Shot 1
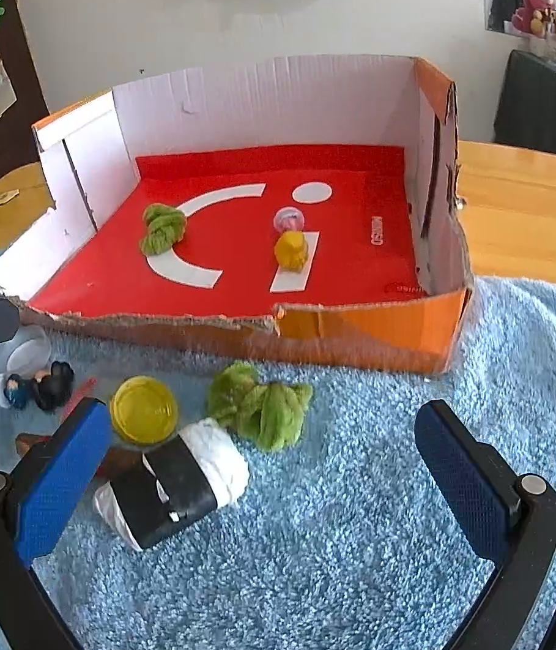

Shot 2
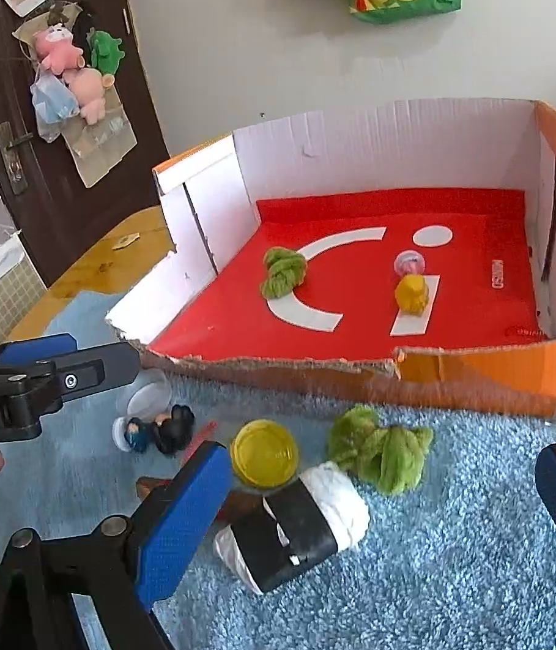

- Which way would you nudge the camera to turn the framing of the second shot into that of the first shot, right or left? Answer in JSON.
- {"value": "right"}
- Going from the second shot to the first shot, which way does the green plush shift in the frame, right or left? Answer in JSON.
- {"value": "left"}
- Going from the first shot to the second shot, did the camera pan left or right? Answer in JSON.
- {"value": "left"}
